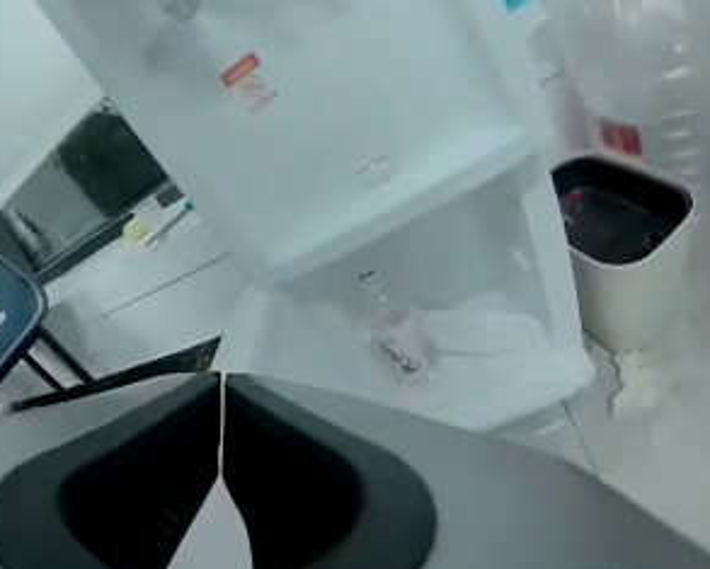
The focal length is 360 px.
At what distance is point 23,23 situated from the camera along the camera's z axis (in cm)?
59.2

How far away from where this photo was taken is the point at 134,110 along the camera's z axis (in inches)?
9.02

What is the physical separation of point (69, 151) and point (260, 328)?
4.296 ft

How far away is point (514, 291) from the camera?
50.6cm

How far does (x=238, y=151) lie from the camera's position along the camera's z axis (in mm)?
290

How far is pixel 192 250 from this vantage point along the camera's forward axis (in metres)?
0.735

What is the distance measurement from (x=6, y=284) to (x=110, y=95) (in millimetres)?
796

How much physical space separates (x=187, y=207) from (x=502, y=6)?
2.365ft

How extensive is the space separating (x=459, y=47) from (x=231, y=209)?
0.770 feet

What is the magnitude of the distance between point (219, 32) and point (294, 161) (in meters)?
0.127

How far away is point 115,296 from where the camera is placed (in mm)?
800

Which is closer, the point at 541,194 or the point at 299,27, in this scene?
the point at 299,27

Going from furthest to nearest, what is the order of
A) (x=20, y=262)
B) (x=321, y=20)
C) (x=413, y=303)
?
(x=20, y=262) → (x=413, y=303) → (x=321, y=20)

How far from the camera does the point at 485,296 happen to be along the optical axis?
51.4 cm

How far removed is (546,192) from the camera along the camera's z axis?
0.372 metres

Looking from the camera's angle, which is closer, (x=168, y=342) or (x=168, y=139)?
(x=168, y=139)

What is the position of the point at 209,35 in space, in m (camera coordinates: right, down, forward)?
(-0.105, -0.197, 0.229)

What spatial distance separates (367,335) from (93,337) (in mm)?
856

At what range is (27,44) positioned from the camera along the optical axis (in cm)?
63.9

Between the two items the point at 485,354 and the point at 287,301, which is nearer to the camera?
the point at 287,301

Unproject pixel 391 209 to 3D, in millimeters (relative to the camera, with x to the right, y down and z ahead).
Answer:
(32, -62, 313)

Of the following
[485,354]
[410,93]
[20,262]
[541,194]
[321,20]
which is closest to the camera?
[321,20]

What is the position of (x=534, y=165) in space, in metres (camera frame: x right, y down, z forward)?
(0.180, -0.107, 0.352)
